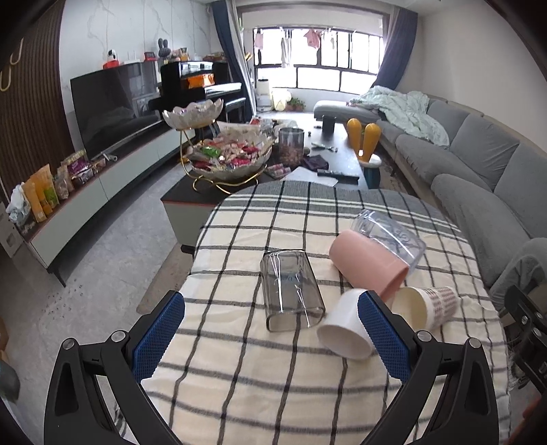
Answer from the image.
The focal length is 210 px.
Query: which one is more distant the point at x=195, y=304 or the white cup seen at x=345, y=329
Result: the point at x=195, y=304
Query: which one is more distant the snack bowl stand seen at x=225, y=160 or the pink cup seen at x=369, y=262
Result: the snack bowl stand
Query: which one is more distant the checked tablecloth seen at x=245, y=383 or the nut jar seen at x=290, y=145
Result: the nut jar
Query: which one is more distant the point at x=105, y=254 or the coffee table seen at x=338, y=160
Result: the point at x=105, y=254
